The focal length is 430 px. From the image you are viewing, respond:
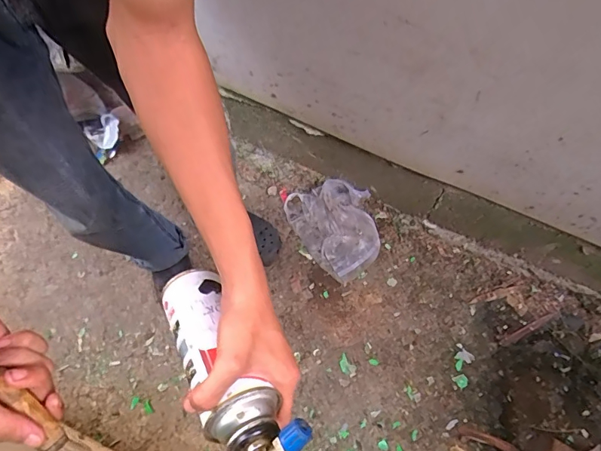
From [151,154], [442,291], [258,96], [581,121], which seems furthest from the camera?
[151,154]

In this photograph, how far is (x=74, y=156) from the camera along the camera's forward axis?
2.065 ft

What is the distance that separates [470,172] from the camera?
0.797 m

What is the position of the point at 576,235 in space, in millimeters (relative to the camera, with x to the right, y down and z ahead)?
(539, 20, 796)

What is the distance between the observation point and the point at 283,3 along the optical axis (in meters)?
0.655

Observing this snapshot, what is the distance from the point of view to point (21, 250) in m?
1.167

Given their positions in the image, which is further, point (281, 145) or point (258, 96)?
point (281, 145)

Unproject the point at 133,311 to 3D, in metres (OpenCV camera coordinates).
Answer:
(-0.407, 0.210, 1.089)

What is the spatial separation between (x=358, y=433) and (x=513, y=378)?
1.247 feet

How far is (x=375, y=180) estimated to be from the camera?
3.374 feet

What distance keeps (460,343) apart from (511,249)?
258mm

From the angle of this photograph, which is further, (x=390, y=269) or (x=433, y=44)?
(x=390, y=269)

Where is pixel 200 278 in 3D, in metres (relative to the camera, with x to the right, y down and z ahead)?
(-0.101, 0.055, 0.449)

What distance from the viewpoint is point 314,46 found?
700 millimetres

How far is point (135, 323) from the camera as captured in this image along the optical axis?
1.078 m

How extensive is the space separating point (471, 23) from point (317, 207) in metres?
0.656

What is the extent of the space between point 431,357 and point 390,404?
0.473 ft

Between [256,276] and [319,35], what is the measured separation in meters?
0.459

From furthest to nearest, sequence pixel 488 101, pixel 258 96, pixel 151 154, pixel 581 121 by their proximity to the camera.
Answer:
pixel 151 154 > pixel 258 96 > pixel 488 101 > pixel 581 121

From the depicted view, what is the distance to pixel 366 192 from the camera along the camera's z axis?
1063 mm

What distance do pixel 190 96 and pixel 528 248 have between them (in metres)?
0.870

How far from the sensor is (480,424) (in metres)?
0.930
